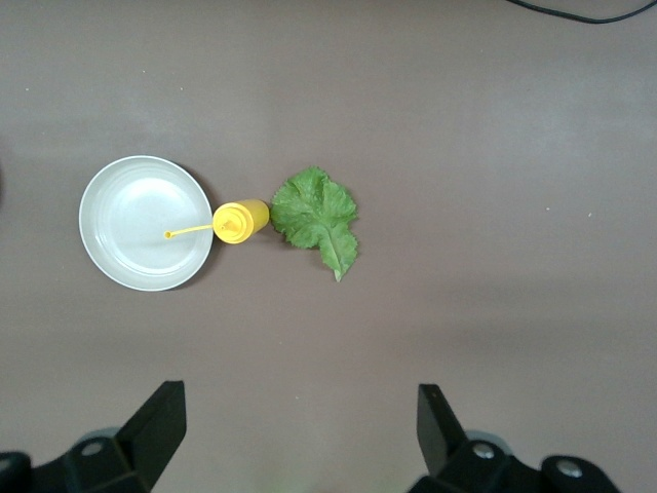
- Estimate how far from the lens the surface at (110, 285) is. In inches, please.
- 24.3 in from the camera.
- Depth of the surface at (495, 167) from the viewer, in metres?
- Around 0.585 m.
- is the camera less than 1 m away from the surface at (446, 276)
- Yes
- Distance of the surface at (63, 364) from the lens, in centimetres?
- I'd say 63.7 cm.
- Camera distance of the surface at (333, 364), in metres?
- I'd estimate 0.633 m.
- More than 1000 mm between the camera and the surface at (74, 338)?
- No
